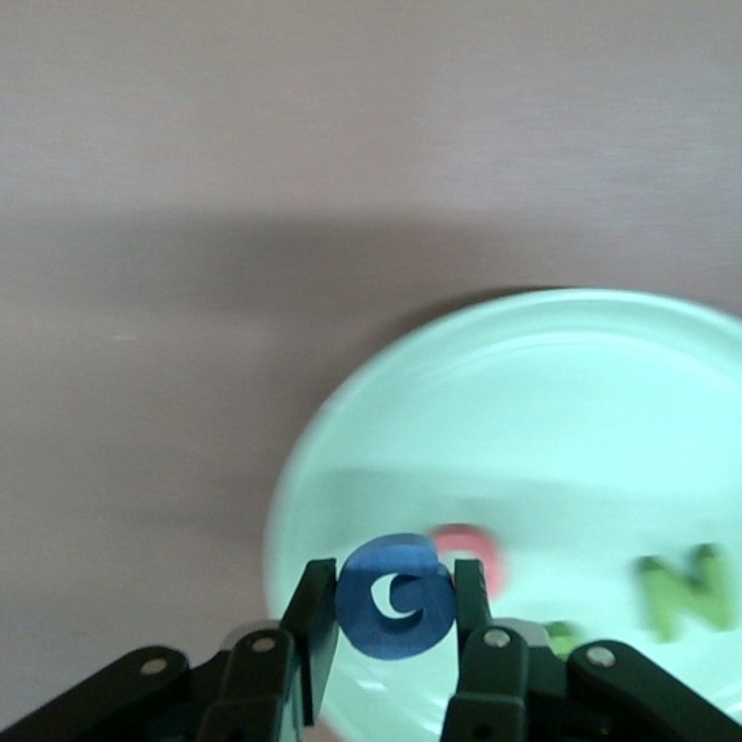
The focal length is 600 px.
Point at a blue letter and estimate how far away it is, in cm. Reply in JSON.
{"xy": [396, 599], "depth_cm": 14.5}
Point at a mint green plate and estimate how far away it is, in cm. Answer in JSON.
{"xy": [631, 401], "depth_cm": 19.9}
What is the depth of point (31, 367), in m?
0.217
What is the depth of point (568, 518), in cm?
21.2
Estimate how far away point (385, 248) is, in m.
0.197
